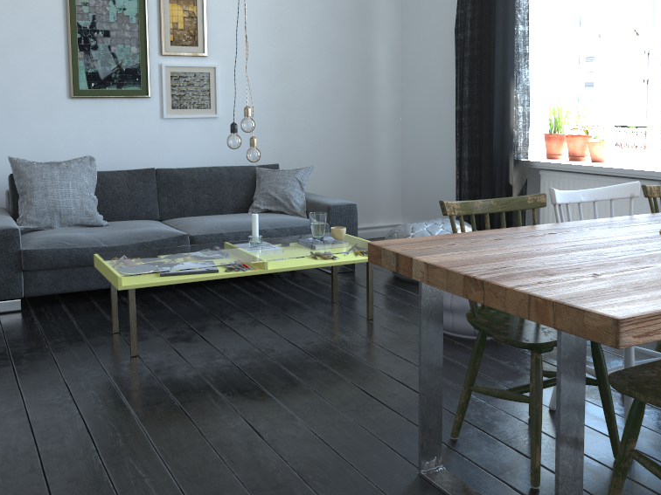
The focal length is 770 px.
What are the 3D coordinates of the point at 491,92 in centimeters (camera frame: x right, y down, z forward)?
(114, -110, 533)

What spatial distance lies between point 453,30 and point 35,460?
176 inches

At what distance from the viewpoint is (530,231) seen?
8.41 ft

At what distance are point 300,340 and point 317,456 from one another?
1283 mm

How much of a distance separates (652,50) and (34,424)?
162 inches

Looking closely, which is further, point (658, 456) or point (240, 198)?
point (240, 198)

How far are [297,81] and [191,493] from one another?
4367 millimetres

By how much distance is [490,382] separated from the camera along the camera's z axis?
3.21 meters

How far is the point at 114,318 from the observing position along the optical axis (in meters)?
3.98

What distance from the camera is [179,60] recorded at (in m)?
5.75

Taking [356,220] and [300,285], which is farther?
[356,220]

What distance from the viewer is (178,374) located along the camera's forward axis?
133 inches

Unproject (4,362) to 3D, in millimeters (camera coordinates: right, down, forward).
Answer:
(-1463, 513, 3574)

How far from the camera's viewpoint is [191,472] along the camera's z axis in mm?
2488

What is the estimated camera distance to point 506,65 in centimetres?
516

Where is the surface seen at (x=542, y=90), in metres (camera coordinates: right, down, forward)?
(1.52, -1.12, 5.38)

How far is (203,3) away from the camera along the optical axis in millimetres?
5734

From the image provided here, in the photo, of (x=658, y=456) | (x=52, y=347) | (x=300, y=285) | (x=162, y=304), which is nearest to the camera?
(x=658, y=456)

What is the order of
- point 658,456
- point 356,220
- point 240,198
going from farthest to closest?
point 240,198
point 356,220
point 658,456

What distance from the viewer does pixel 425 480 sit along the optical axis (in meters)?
2.40

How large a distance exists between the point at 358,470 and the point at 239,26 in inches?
168

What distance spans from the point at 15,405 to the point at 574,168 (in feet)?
11.4

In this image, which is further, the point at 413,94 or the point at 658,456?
the point at 413,94
